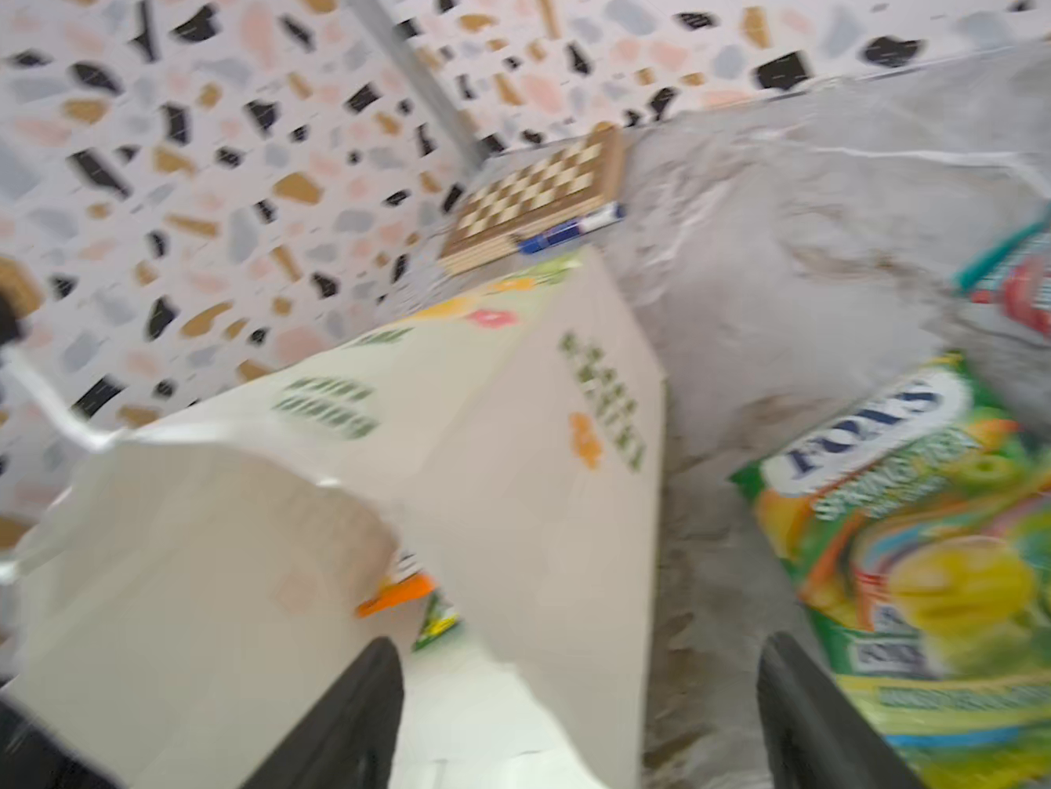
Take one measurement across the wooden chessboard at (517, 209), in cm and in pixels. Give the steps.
True size ≈ 25.1 cm
Opposite edges: (443, 248), (623, 154)
Size in pixels = sqrt((623 - 443)^2 + (248 - 154)^2) = 203 px
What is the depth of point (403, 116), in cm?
82.6
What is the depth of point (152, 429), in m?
0.144
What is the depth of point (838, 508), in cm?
24.2
